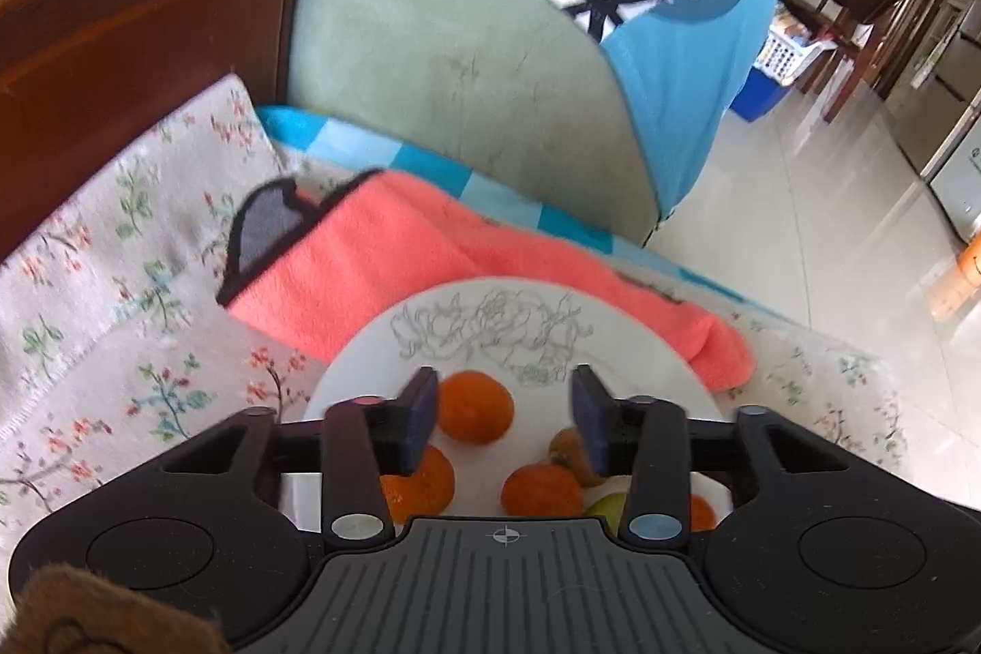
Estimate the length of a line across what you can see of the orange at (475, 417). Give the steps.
True span ~ 3.1 cm
Endpoints: (475, 444), (477, 371)
Apparent span = sqrt((477 - 475)**2 + (444 - 371)**2) = 73 px
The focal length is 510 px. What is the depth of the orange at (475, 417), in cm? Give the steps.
Depth = focal length * true span / apparent span = 510 * 3.1 / 73 = 21.7 cm
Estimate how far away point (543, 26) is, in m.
0.29
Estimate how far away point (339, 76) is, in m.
0.36
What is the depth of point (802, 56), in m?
1.32
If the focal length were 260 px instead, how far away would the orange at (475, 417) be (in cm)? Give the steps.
Depth = focal length * true span / apparent span = 260 * 3.1 / 73 = 11.0 cm
